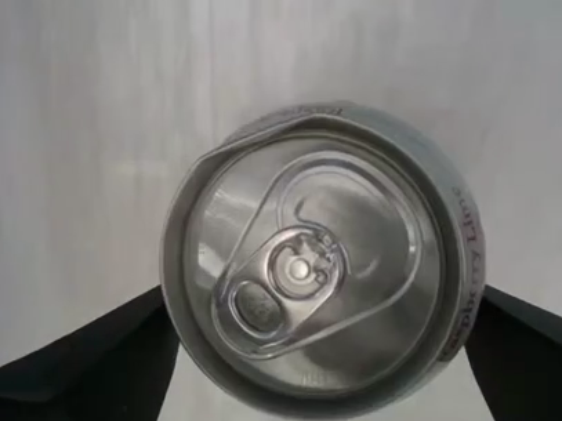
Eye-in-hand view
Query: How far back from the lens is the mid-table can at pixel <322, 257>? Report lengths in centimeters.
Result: 8.6cm
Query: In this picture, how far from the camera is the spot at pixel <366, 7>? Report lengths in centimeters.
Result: 17.4cm
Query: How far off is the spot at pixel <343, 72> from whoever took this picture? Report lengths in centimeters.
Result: 18.2cm
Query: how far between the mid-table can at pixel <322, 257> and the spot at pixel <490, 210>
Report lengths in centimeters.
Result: 13.3cm
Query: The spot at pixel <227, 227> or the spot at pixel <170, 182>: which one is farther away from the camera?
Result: the spot at pixel <170, 182>
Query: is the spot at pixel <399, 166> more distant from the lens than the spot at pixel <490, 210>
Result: no
